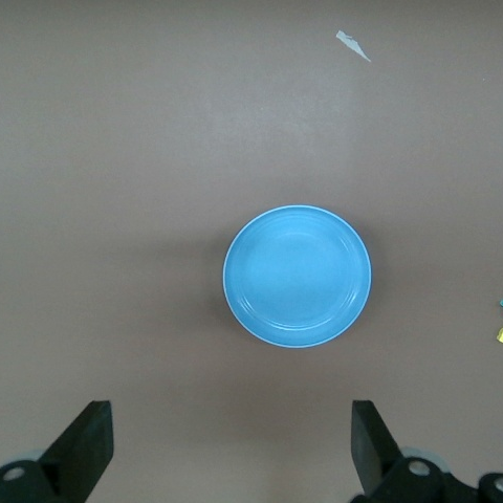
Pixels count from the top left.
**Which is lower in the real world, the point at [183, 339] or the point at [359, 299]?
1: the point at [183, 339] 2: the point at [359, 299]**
1

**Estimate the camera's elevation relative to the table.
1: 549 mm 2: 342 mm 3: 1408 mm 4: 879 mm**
1

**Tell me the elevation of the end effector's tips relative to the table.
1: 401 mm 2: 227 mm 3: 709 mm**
1

